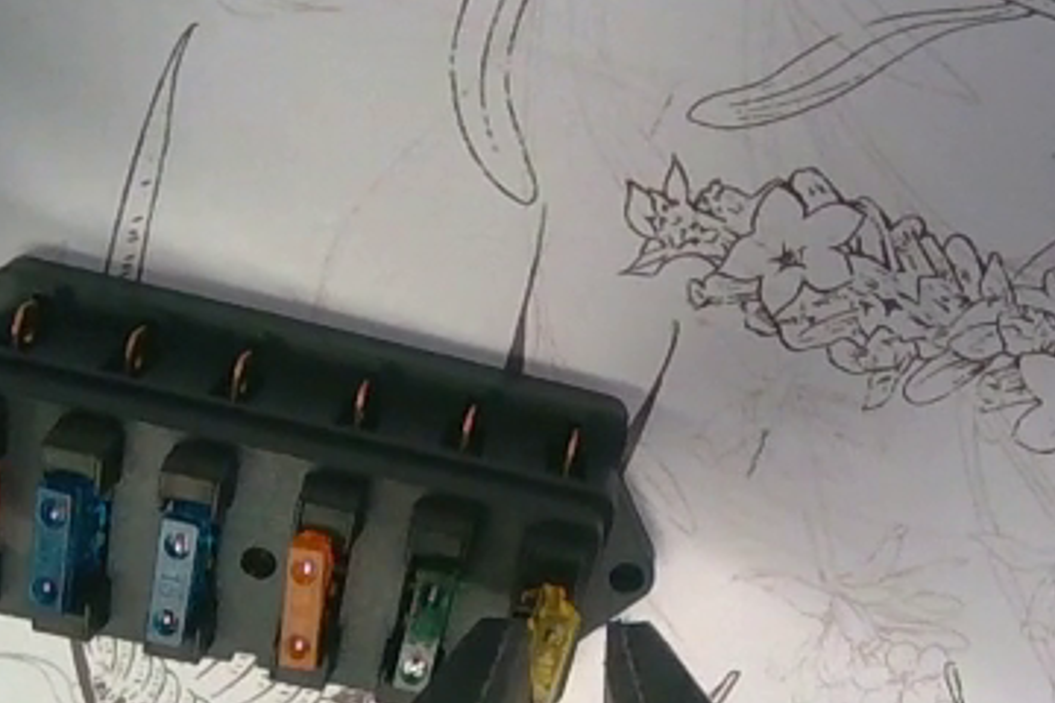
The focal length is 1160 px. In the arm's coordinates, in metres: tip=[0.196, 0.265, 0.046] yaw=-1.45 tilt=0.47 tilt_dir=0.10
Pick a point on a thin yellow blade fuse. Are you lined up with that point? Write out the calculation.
Thin yellow blade fuse: pixel (552, 610)
Spot straight below the gripper: (542, 597)
Error right in the picture ≈ 0.002 m
Error up in the picture ≈ 0.000 m
Picture right, in the arm's axes = (cos(yaw), sin(yaw)) = (cos(-1.45), sin(-1.45)) = (0.121, -0.993)
Picture up, in the arm's axes = (-sin(yaw), cos(yaw)) = (0.993, 0.121)
Move = error right × picture right + error up × picture up = 0.002 × (0.121, -0.993) + 0.000 × (0.993, 0.121) = (0.000, -0.002) m
Target = tip + move = (0.196, 0.265) + (0.000, -0.002) = (0.196, 0.263) m
Distance to move = √(0.000² + (-0.002)²) = 0.002 m
Lined up (within 0.02 m)? 0.002 < 0.02, so yes
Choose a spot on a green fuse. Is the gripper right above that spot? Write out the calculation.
Green fuse: pixel (435, 587)
Spot straight below the gripper: (542, 597)
Error right in the picture ≈ -0.015 m
Error up in the picture ≈ 0.003 m
Picture right, in the arm's axes = (cos(yaw), sin(yaw)) = (cos(-1.45), sin(-1.45)) = (0.121, -0.993)
Picture up, in the arm's axes = (-sin(yaw), cos(yaw)) = (0.993, 0.121)
Move = error right × picture right + error up × picture up = -0.015 × (0.121, -0.993) + 0.003 × (0.993, 0.121) = (0.001, 0.015) m
Target = tip + move = (0.196, 0.265) + (0.001, 0.015) = (0.197, 0.280) m
Distance to move = √(0.001² + 0.015²) = 0.015 m
Lined up (within 0.02 m)? 0.015 < 0.02, so yes
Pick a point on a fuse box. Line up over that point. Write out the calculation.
Fuse box: pixel (180, 473)
Spot straight below the gripper: (542, 597)
Error right in the picture ≈ -0.048 m
Error up in the picture ≈ 0.020 m
Picture right, in the arm's axes = (cos(yaw), sin(yaw)) = (cos(-1.45), sin(-1.45)) = (0.121, -0.993)
Picture up, in the arm's axes = (-sin(yaw), cos(yaw)) = (0.993, 0.121)
Move = error right × picture right + error up × picture up = -0.048 × (0.121, -0.993) + 0.020 × (0.993, 0.121) = (0.014, 0.050) m
Target = tip + move = (0.196, 0.265) + (0.014, 0.050) = (0.210, 0.315) m
Distance to move = √(0.014² + 0.050²) = 0.052 m
Lined up before moving (within 0.02 m)? 0.052 ≥ 0.02, so no
